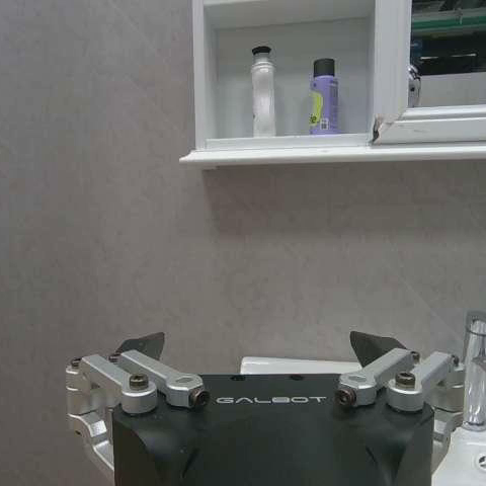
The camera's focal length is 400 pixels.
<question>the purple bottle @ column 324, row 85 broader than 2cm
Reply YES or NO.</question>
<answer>YES</answer>
